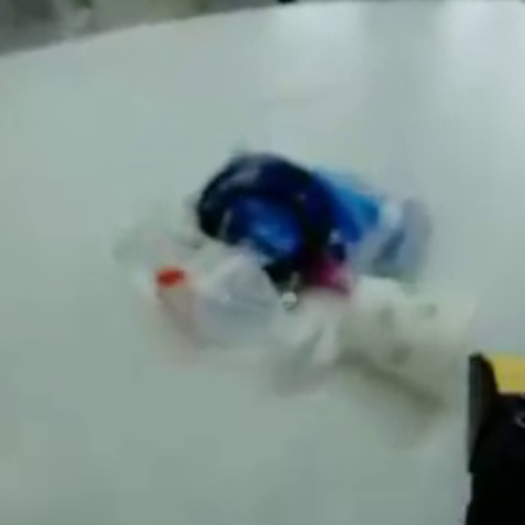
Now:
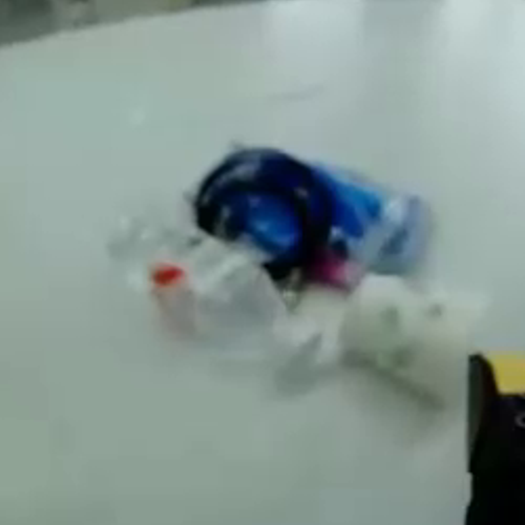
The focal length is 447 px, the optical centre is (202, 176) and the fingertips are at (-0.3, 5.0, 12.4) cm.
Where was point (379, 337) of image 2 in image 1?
[375, 336]
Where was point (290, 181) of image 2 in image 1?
[290, 186]
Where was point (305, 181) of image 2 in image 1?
[305, 186]
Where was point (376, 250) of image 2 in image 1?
[374, 253]
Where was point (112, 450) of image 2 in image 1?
[114, 447]
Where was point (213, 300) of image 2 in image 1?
[214, 302]
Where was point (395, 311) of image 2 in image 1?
[391, 312]
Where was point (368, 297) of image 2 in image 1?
[365, 298]
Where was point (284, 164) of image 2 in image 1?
[284, 170]
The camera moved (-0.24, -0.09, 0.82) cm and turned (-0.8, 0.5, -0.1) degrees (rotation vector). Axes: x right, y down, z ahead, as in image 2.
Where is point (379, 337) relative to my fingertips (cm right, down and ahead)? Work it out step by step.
In image 1: (375, 336)
Lens distortion: large, but it mostly cancels out here
Corrected for the turn = (375, 336) rotated by (0.8, -0.5, 0.1) degrees = (369, 329)
Shift in x = 369 - 379 = -10 px
Pixels from centre = 369 - 202 = 167 px
Depth = (focal length * move right - pixels from centre * move ahead) / shift = (447 * (-0.24) - 167 * 0.82) / (-10) = (-107.28 - 136.94) / (-10) = -244.22 / (-10) = 24.4 cm
Right of the camera: about 10.7 cm
Down from the camera: about 9.7 cm
Offset = (right, down, depth) - fingertips = (10.7, 9.7, 24.4) - (-0.3, 5.0, 12.4) = (11.0, 4.7, 12.0) cm
Between the fingers? no
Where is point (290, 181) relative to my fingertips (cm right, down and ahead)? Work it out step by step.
In image 1: (290, 186)
Lens distortion: small
Corrected for the turn = (290, 186) rotated by (0.8, -0.5, 0.1) degrees = (286, 180)
Shift in x = 286 - 290 = -4 px, too small to triangulate
Depth by eye: about 36.8 cm
Right of the camera: about 7.4 cm
Down from the camera: about 0.4 cm
Offset = (right, down, depth) - fingertips = (7.4, 0.4, 36.8) - (-0.3, 5.0, 12.4) = (7.7, -4.6, 24.4) cm
Between the fingers? no
